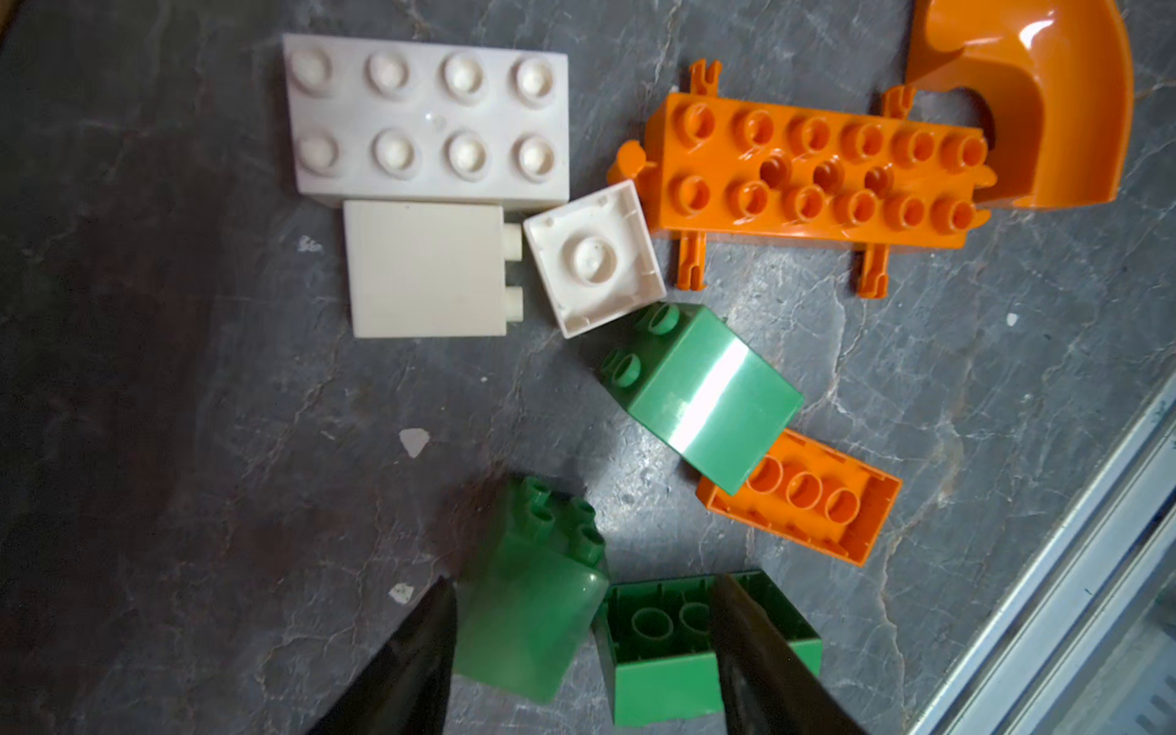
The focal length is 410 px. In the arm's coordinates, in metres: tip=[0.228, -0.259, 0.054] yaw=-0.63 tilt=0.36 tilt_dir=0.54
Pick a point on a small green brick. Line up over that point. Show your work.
Small green brick: at (528, 610)
Going straight down, the gripper lands at: (577, 565)
Gap right in the image ~ -0.013 m
Gap up in the image ~ -0.011 m
Image right, in the arm's axes = (cos(yaw), sin(yaw)) = (cos(-0.63), sin(-0.63)) = (0.808, -0.589)
Image up, in the arm's axes = (-sin(yaw), cos(yaw)) = (0.589, 0.808)
Move = gap right * image right + gap up * image up = -0.013 * (0.808, -0.589) + (-0.011) * (0.589, 0.808) = (-0.017, -0.001) m
Goal = tip + move = (0.228, -0.259) + (-0.017, -0.001) = (0.211, -0.260) m
Length of the move = sqrt((-0.017)**2 + (-0.001)**2) = 0.017 m
Already lined up (within 0.02 m)? 0.017 < 0.02, so yes
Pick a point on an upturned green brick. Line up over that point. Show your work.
Upturned green brick: at (663, 663)
Going straight down, the gripper lands at: (577, 565)
Gap right in the image ~ 0.024 m
Gap up in the image ~ -0.031 m
Image right, in the arm's axes = (cos(yaw), sin(yaw)) = (cos(-0.63), sin(-0.63)) = (0.808, -0.589)
Image up, in the arm's axes = (-sin(yaw), cos(yaw)) = (0.589, 0.808)
Move = gap right * image right + gap up * image up = 0.024 * (0.808, -0.589) + (-0.031) * (0.589, 0.808) = (0.001, -0.039) m
Goal = tip + move = (0.228, -0.259) + (0.001, -0.039) = (0.229, -0.298) m
Length of the move = sqrt(0.001**2 + (-0.039)**2) = 0.039 m
Already lined up (within 0.02 m)? 0.039 >= 0.02, so no
